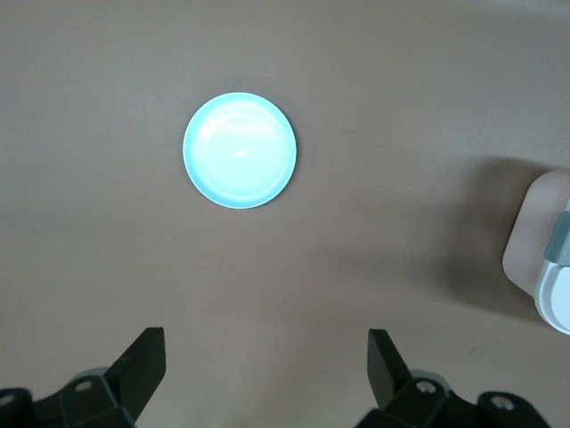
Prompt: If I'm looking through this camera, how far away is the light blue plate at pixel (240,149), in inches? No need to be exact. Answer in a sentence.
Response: In this image, the depth of the light blue plate at pixel (240,149) is roughly 22 in.

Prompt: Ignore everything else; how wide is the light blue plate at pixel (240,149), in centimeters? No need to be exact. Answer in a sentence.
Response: The width of the light blue plate at pixel (240,149) is 19 cm.

